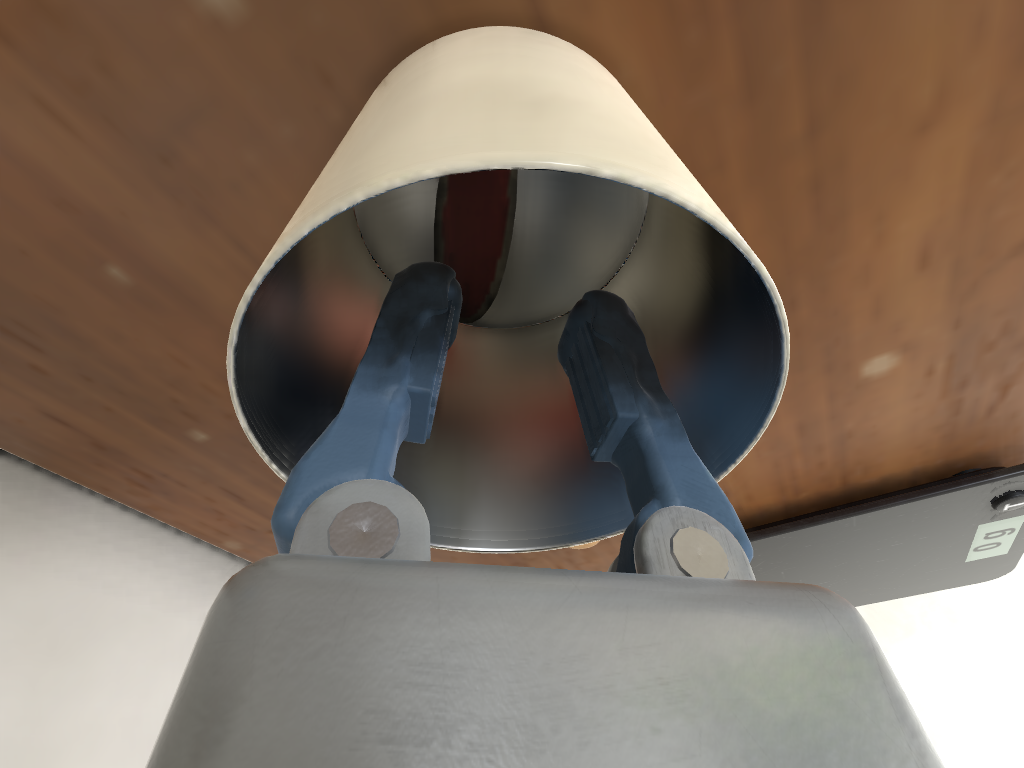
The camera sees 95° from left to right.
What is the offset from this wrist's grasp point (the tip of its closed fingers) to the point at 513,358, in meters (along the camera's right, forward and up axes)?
(0.001, 0.049, -0.008)

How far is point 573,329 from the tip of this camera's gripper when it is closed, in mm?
17

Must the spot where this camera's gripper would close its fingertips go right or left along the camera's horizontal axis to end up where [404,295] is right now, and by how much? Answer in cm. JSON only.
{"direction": "left", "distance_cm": 2.3}

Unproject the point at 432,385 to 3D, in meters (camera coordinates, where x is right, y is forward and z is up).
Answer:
(-0.015, 0.087, 0.000)

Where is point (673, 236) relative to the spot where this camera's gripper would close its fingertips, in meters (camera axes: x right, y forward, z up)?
(0.044, 0.007, 0.023)

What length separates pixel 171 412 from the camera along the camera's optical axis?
0.216 meters

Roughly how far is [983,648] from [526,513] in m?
2.198

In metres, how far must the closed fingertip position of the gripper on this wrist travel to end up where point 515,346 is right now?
0.054

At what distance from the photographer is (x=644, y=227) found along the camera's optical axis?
0.154 metres

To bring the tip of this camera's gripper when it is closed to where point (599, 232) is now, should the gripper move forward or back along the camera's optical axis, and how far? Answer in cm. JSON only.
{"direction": "forward", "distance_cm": 3.5}

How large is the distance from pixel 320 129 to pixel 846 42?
5.74 inches

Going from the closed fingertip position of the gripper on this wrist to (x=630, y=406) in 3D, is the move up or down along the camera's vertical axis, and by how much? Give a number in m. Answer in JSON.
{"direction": "down", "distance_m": 0.022}

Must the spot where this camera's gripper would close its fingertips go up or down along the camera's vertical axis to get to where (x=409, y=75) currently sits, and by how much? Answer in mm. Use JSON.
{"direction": "up", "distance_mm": 46}

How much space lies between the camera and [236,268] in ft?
0.544

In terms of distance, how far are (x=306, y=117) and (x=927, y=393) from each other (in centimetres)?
28.6

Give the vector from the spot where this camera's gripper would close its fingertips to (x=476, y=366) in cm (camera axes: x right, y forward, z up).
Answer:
(-1.3, 4.5, -1.1)

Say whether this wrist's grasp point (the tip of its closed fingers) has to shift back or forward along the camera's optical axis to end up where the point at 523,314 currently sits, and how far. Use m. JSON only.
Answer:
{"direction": "forward", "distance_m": 0.058}

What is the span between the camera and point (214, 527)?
0.289 meters

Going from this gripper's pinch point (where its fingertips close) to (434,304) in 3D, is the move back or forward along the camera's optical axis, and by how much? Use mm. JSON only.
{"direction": "back", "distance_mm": 20}

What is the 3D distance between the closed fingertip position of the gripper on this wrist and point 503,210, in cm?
4.4
